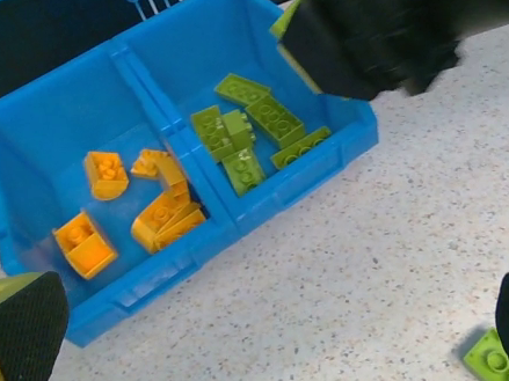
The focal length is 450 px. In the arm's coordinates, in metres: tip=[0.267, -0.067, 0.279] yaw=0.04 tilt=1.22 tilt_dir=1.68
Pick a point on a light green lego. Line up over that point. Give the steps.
Light green lego: pixel (487, 359)
Spot straight below the gripper: below the picture
Gap right in the picture ≈ 0.091 m
Gap up in the picture ≈ 0.054 m
Picture right, in the arm's axes = (cos(yaw), sin(yaw)) = (cos(0.04), sin(0.04)) = (0.999, 0.040)
Picture up, in the arm's axes = (-sin(yaw), cos(yaw)) = (-0.040, 0.999)
Move = gap right × picture right + gap up × picture up = 0.091 × (0.999, 0.040) + 0.054 × (-0.040, 0.999) = (0.089, 0.058) m
Target = tip + move = (0.267, -0.067) + (0.089, 0.058) = (0.356, -0.009) m
Distance to move = √(0.089² + 0.058²) = 0.106 m
Lined up before moving (within 0.02 m)? 0.106 ≥ 0.02, so no
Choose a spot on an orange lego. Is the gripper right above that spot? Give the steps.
Orange lego: pixel (87, 251)
Spot straight below the gripper: below the picture
Gap right in the picture ≈ -0.215 m
Gap up in the picture ≈ 0.148 m
Picture right, in the arm's axes = (cos(yaw), sin(yaw)) = (cos(0.04), sin(0.04)) = (0.999, 0.040)
Picture up, in the arm's axes = (-sin(yaw), cos(yaw)) = (-0.040, 0.999)
Move = gap right × picture right + gap up × picture up = -0.215 × (0.999, 0.040) + 0.148 × (-0.040, 0.999) = (-0.221, 0.139) m
Target = tip + move = (0.267, -0.067) + (-0.221, 0.139) = (0.046, 0.072) m
Distance to move = √((-0.221)² + 0.139²) = 0.261 m
Lined up (within 0.02 m)? 0.261 ≥ 0.02, so no
